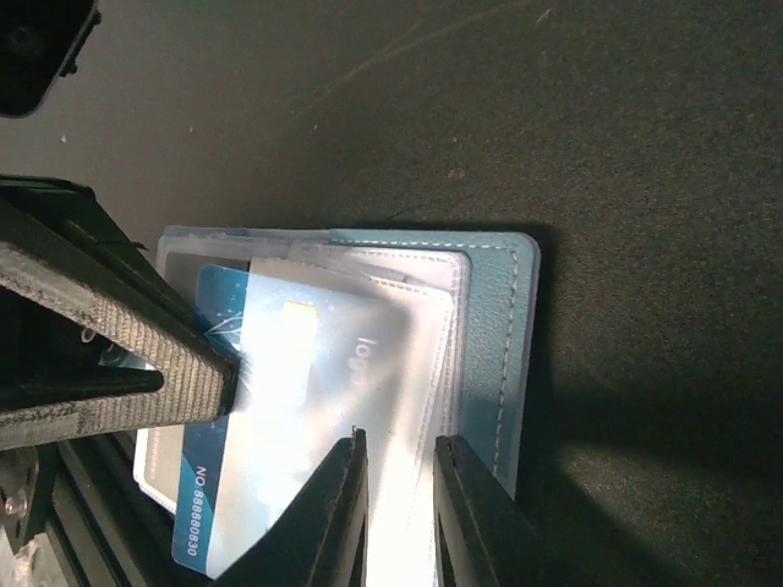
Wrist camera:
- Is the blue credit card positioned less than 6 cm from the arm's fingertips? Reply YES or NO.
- YES
